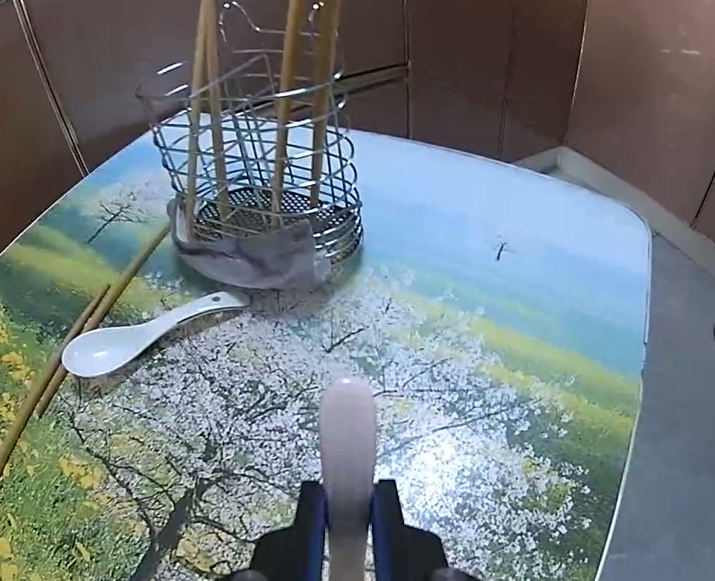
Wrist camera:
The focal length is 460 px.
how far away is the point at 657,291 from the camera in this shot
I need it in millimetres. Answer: 913 mm.
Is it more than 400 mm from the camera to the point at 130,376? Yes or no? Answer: No.
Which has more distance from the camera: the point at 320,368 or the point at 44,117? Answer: The point at 44,117.
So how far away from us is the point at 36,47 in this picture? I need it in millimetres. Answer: 400 mm.
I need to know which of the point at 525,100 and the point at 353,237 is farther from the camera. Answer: The point at 525,100.
